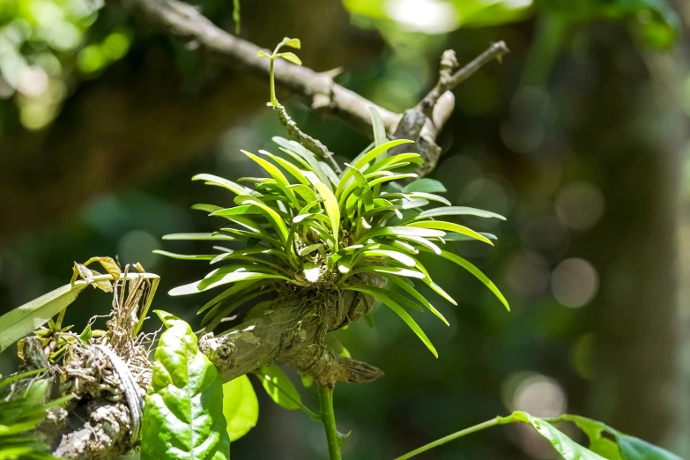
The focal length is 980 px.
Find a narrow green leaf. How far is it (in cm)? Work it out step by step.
Location: (221, 282)
Edge pixels: (167, 293), (291, 279)
Apparent size = √((291 - 167)² + (293 - 279)²) = 125 px
Physical size ≈ 6.5 cm
Depth = focal length × physical size / apparent size = 980 × 6.5 / 125 = 51.0 cm
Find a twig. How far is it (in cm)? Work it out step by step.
Location: (459, 75)
Edge pixels: (415, 107), (502, 40)
Apparent size = √((502 - 415)² + (107 - 40)²) = 110 px
Physical size ≈ 7.5 cm
Depth = focal length × physical size / apparent size = 980 × 7.5 / 110 = 66.8 cm
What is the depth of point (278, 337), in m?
0.53
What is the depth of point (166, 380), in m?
0.48
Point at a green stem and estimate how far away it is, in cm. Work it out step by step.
Location: (451, 437)
Edge pixels: (395, 459), (500, 418)
Apparent size = √((500 - 395)² + (459 - 418)²) = 113 px
Physical size ≈ 6.7 cm
Depth = focal length × physical size / apparent size = 980 × 6.7 / 113 = 58.1 cm
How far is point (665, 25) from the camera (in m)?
0.97
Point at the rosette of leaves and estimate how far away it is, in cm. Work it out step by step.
Location: (329, 232)
Edge pixels: (159, 253), (500, 218)
Apparent size = √((500 - 159)² + (253 - 218)²) = 343 px
Physical size ≈ 18.9 cm
Depth = focal length × physical size / apparent size = 980 × 18.9 / 343 = 54.0 cm
